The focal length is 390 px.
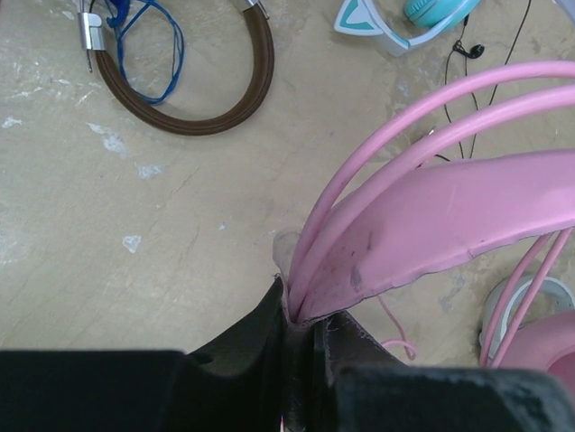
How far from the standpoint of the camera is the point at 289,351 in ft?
0.289

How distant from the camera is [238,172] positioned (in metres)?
0.405

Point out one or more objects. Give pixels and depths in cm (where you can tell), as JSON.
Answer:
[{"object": "blue cord", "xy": [147, 40]}, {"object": "brown headphones", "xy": [208, 127], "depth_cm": 36.6}, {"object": "teal cat-ear headset", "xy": [431, 8]}]

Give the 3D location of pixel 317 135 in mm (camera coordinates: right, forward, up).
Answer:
(34, 426, 88)

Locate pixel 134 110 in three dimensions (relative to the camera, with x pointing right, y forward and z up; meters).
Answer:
(-0.125, 0.336, 0.087)

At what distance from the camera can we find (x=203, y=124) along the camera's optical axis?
0.363 metres

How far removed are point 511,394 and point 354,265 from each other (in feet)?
0.226

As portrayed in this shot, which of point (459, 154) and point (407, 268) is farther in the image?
point (459, 154)

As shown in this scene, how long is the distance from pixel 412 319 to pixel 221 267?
279mm

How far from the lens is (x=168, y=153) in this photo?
38.0 centimetres

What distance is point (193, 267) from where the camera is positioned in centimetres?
40.8

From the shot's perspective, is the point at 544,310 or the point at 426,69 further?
the point at 544,310

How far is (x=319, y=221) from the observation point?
0.370 ft

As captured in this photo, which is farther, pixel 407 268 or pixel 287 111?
pixel 287 111

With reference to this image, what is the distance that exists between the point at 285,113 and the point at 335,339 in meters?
0.352

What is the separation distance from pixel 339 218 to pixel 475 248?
0.035 m

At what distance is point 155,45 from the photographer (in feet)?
1.177

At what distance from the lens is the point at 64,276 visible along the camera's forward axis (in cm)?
37.0
